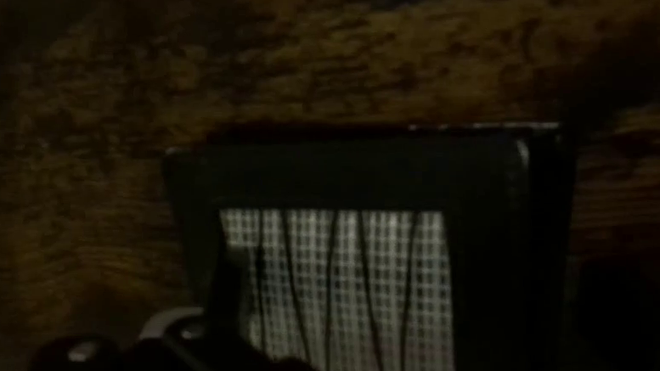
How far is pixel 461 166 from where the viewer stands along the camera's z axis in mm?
145

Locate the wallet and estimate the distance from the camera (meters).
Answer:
[350,296], 0.161 meters

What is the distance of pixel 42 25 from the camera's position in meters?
0.166

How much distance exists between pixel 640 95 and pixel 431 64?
0.046m

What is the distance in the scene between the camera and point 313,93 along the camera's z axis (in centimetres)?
15.7

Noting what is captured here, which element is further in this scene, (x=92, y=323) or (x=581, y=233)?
(x=92, y=323)

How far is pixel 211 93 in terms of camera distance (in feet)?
0.534

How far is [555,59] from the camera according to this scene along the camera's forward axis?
143 millimetres

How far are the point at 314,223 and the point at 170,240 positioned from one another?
5.0 cm

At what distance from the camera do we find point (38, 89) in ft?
0.567

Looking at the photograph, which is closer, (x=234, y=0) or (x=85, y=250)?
(x=234, y=0)

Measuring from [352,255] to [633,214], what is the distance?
68mm

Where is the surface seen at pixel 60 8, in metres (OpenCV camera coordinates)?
(-0.071, -0.046, 0.163)

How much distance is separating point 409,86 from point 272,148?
37 mm

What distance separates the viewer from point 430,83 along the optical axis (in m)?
0.150

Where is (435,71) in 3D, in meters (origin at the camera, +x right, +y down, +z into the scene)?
(0.024, -0.027, 0.149)

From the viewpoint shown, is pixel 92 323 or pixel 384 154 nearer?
pixel 384 154

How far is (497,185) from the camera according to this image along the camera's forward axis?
14.4 cm
